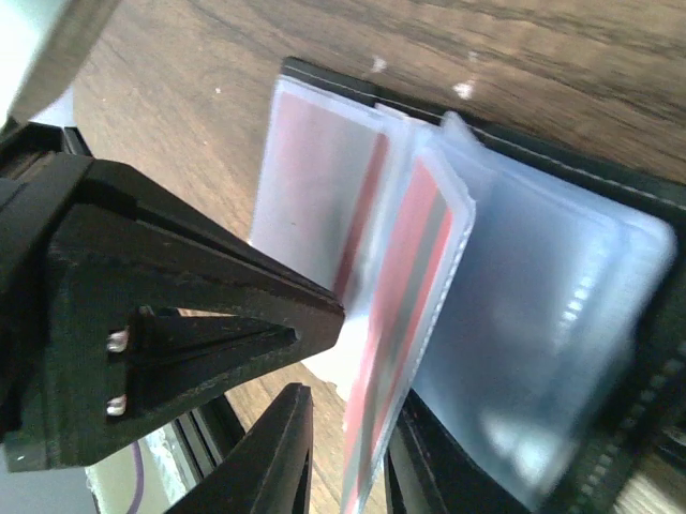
Compute the depth of point (373, 305) in camera coordinates.
Answer:
12.6 cm
Compute the depth of point (164, 472) in camera coordinates.
Answer:
34.8 cm
Compute the depth of point (515, 71) in camera coordinates.
Answer:
9.8 cm
Compute the depth of point (121, 179) in camera coordinates.
Answer:
10.6 cm
